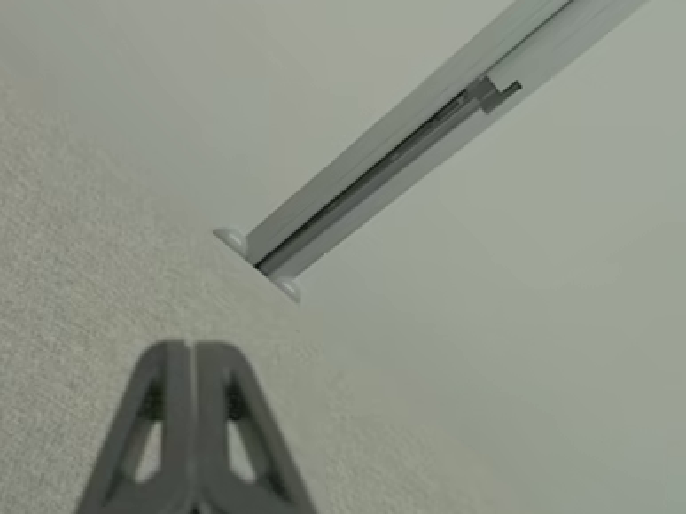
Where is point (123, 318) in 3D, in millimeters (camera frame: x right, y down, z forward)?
(-79, 22, 305)

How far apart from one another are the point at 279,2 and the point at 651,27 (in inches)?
11.44

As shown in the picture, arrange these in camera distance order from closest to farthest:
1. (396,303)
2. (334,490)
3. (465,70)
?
(334,490)
(465,70)
(396,303)

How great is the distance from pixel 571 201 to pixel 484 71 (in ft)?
0.47

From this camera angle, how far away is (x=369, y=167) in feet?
2.52

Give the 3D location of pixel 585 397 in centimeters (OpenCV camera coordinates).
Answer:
(24.0, 14.3, 90.3)

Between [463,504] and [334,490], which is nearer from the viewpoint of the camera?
[334,490]

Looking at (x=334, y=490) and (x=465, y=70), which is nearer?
(x=334, y=490)

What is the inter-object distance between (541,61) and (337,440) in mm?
452

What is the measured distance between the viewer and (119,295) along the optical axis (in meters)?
0.31

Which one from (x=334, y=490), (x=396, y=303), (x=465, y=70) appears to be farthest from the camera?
(x=396, y=303)

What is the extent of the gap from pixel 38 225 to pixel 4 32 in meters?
0.44

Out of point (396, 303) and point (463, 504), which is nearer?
point (463, 504)

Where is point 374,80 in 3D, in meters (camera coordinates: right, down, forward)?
(0.025, -0.142, 0.726)

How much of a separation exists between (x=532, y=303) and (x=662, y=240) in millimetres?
123

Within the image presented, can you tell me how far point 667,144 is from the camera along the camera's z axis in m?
0.77

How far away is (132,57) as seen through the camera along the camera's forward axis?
69.6 centimetres

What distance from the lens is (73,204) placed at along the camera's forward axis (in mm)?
337

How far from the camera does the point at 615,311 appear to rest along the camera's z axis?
33.55 inches

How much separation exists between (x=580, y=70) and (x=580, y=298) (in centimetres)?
22.0

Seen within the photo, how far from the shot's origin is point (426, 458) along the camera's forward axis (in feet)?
1.48

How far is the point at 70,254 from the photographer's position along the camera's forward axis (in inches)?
12.00

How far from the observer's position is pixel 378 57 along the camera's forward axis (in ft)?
2.35
